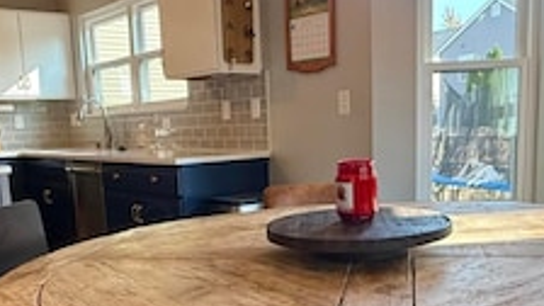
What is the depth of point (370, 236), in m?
1.321
